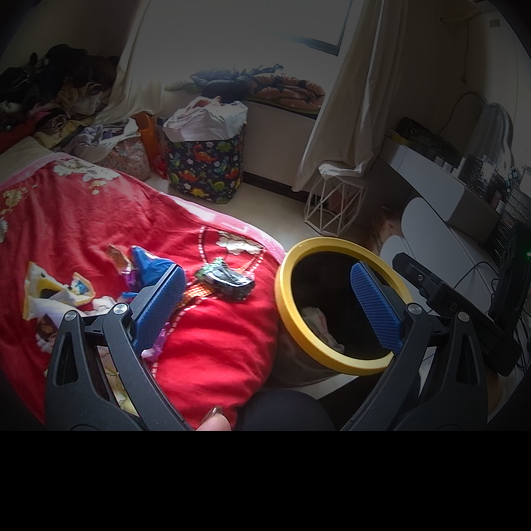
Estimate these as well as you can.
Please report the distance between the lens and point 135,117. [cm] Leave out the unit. 116.1
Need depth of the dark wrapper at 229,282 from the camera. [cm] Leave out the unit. 24.6
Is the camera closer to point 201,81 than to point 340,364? no
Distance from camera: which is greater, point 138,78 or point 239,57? point 239,57
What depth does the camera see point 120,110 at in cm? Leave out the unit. 110.1
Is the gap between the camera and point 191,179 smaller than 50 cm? no
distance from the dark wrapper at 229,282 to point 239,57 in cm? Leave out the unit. 177.5
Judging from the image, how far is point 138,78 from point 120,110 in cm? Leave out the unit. 28.8
